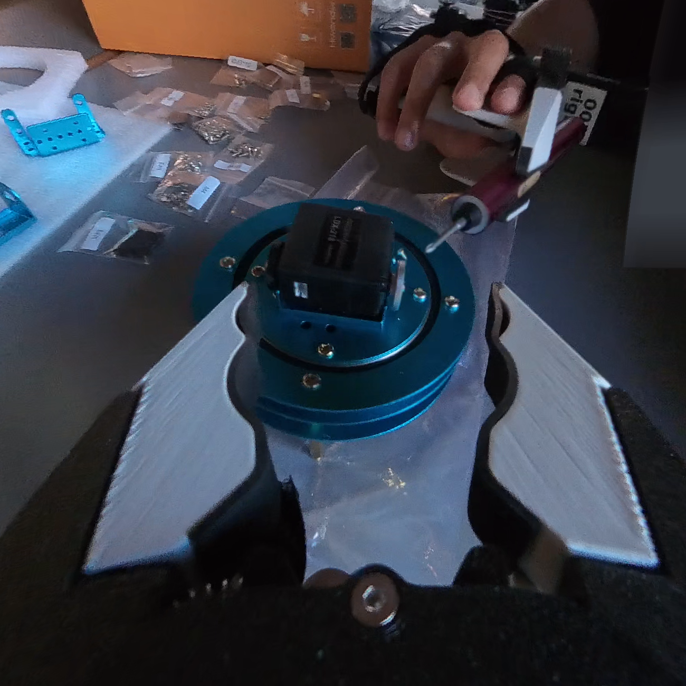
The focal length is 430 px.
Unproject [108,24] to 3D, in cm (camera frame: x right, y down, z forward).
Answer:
(-23.6, -32.8, 44.4)

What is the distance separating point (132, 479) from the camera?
0.075 metres

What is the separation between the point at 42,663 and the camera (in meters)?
0.055

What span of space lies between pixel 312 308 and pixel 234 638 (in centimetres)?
12.8

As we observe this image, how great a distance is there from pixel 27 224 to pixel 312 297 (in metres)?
0.245

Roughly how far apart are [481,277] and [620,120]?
15.3 cm

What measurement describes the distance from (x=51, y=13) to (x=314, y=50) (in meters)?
0.319

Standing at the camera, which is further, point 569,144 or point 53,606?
point 569,144

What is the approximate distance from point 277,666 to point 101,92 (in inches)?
19.75

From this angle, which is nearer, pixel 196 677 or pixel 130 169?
pixel 196 677

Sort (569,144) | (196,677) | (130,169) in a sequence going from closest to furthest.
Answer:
(196,677) < (569,144) < (130,169)

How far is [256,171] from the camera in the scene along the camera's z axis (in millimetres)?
351

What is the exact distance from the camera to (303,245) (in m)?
0.163

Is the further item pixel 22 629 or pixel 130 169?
pixel 130 169

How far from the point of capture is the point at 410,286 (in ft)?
0.612

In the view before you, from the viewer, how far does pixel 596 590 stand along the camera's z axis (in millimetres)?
55

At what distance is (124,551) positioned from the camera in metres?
0.065

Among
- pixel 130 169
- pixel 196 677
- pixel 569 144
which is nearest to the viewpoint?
pixel 196 677

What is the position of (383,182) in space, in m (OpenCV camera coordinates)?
(0.036, -0.137, 0.351)

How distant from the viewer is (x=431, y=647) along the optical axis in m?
0.048

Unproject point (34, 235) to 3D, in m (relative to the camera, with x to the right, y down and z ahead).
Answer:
(-0.202, -0.073, 0.299)

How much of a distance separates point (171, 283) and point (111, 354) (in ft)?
0.188

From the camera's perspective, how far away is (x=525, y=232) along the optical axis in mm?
322
